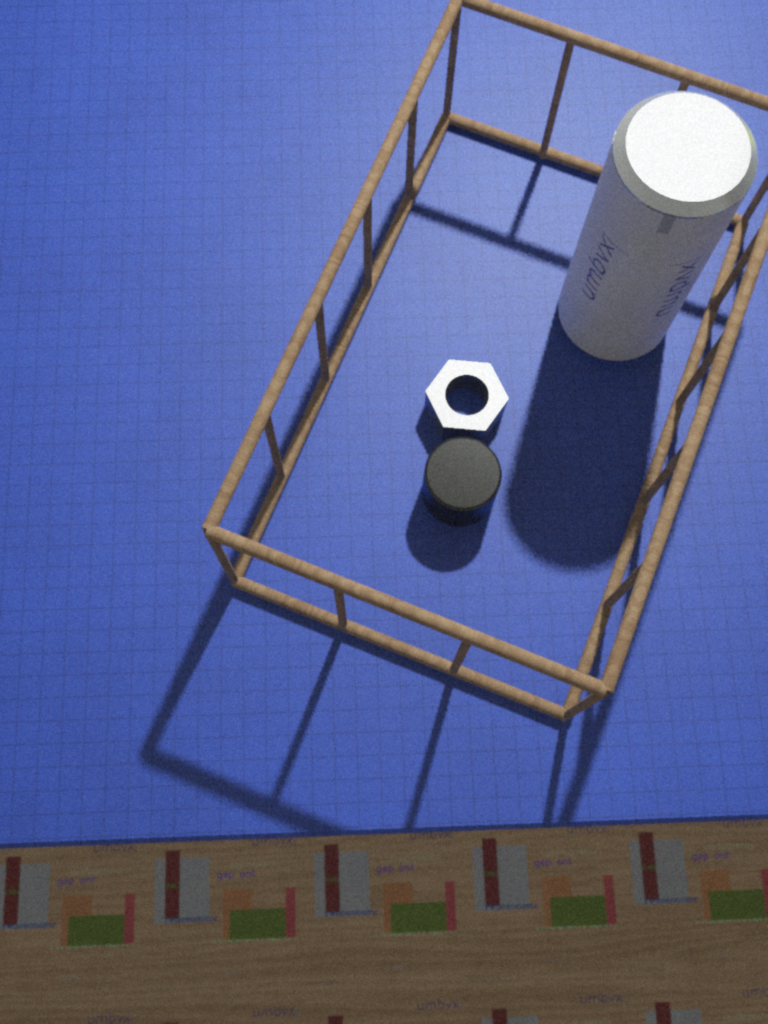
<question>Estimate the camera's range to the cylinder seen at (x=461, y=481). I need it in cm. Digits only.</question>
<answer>48.1</answer>
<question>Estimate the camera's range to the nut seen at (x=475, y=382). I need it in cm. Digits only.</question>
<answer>51.3</answer>
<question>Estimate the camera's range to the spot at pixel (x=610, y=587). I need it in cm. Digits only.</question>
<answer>49.1</answer>
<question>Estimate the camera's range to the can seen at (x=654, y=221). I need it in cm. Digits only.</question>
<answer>41.0</answer>
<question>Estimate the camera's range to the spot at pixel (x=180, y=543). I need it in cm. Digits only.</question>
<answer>50.1</answer>
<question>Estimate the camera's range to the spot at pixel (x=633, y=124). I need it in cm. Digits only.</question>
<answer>40.8</answer>
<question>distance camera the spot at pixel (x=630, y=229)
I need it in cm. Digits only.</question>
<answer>42.2</answer>
